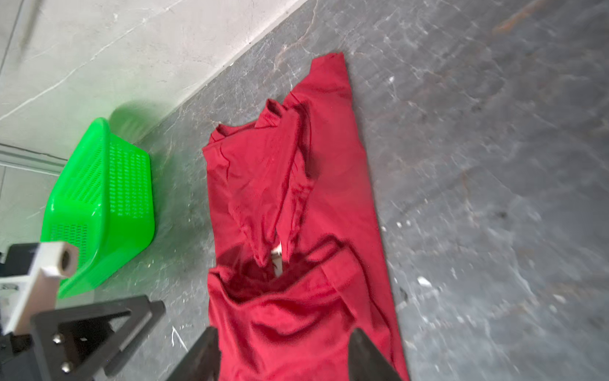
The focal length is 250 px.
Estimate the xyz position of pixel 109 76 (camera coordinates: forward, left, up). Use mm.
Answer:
(412, 344, 188)

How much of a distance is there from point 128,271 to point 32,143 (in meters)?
0.39

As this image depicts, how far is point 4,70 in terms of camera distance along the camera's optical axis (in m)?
0.36

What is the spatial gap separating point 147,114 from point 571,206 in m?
0.62

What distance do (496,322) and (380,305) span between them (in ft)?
0.26

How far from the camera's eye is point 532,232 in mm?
181

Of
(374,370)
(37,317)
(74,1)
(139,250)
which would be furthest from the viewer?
(139,250)

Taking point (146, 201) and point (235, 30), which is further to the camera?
point (146, 201)

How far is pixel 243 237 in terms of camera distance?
1.055ft

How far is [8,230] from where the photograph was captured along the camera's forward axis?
1.649 ft

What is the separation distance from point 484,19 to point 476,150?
105 millimetres

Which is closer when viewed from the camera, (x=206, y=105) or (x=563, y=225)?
(x=563, y=225)

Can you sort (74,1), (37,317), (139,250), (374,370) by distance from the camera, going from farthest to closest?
(139,250) > (74,1) > (37,317) > (374,370)

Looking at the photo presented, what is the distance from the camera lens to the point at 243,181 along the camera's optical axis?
32.6 centimetres

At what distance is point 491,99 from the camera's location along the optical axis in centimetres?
20.8

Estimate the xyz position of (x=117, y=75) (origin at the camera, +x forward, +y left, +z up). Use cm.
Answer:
(41.3, 33.0, 19.0)

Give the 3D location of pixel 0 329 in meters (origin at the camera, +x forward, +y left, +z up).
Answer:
(0.172, 0.241, -0.103)

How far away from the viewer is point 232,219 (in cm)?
32.8

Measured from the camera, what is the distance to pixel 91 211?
1.958ft

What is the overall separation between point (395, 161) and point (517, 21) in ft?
0.42

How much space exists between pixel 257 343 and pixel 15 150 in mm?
733

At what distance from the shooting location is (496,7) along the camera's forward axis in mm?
218

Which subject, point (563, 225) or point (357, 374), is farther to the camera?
point (563, 225)
